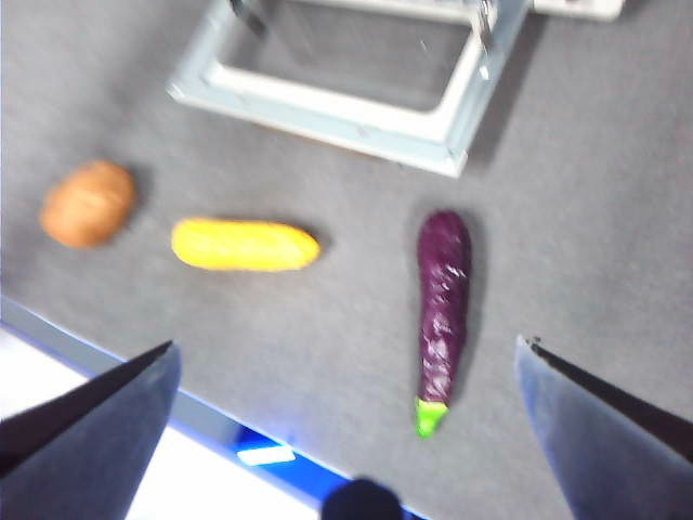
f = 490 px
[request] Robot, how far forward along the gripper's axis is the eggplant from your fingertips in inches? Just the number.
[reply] 8.1
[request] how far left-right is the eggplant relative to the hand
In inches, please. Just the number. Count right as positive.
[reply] 2.6
